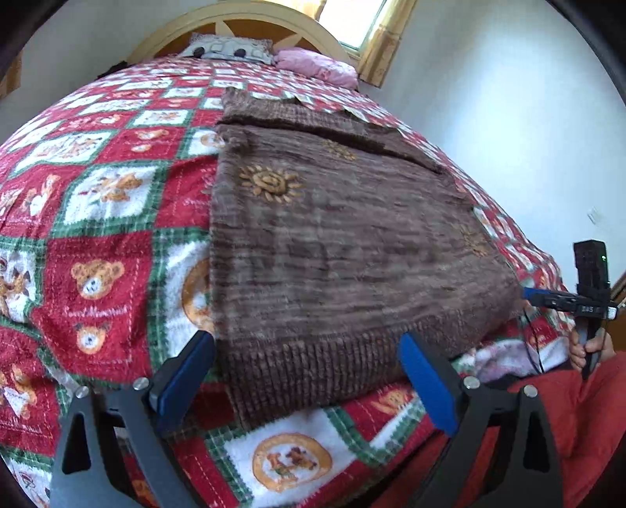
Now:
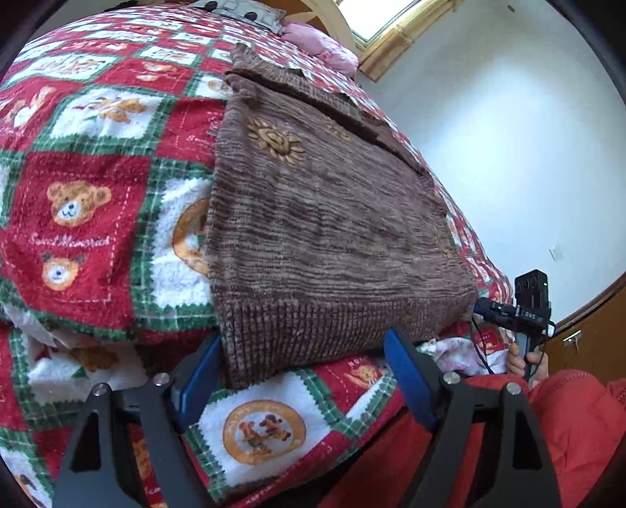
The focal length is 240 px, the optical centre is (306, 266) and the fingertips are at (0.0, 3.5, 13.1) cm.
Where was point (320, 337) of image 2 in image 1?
[338, 374]
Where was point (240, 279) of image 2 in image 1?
[244, 332]
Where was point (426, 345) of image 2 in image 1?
[464, 358]
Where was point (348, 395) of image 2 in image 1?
[374, 424]
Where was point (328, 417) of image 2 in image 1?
[352, 446]
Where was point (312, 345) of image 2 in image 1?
[330, 383]
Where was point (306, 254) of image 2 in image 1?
[313, 293]
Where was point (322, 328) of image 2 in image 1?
[338, 365]
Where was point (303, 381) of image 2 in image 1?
[326, 415]
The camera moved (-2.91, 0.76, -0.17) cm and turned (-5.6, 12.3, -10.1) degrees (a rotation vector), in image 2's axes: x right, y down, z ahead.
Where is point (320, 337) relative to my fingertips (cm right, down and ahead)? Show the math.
Match in image 1: (338, 374)
Lens distortion: small
With the camera's turn undone = (338, 374) rotated by (5.6, -12.3, 10.1) degrees = (269, 346)
Disparity in x = 269 − 320 = -51 px
Pixels from centre = 269 − 306 = -37 px
Depth = (focal length × move right − pixels from centre × move ahead) / disparity = (240 × (-2.91) − (-37) × (-0.17)) / (-51) = (-698.4 − 6.29) / (-51) = -704.69 / (-51) = 13.8 cm
Right of the camera = (x − centre x) × depth / focal length = (320 − 306) × 13.8 / 240 = 0.8 cm
Down from the camera = (y − centre y) × depth / focal length = (337 − 266) × 13.8 / 240 = 4.1 cm
From the fingertips = (right, down, depth) − fingertips = (0.8, 4.1, 13.8) − (0.0, 3.5, 13.1) = (0.8, 0.6, 0.7) cm
Would closing now pinch that exact spot? maybe
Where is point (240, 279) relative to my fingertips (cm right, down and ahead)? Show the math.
Match in image 1: (244, 332)
Lens distortion: small
With the camera's turn undone = (244, 332) rotated by (5.6, -12.3, 10.1) degrees = (177, 295)
Disparity in x = 177 − 240 = -63 px
Pixels from centre = 177 − 306 = -129 px
Depth = (focal length × move right − pixels from centre × move ahead) / disparity = (240 × (-2.91) − (-129) × (-0.17)) / (-63) = (-698.4 − 21.93) / (-63) = -720.33 / (-63) = 11.4 cm
Right of the camera = (x − centre x) × depth / focal length = (240 − 306) × 11.4 / 240 = -3.1 cm
Down from the camera = (y − centre y) × depth / focal length = (279 − 266) × 11.4 / 240 = 0.6 cm
From the fingertips = (right, down, depth) − fingertips = (-3.1, 0.6, 11.4) − (0.0, 3.5, 13.1) = (-3.1, -2.9, -1.7) cm
Would closing now pinch that exact spot? no
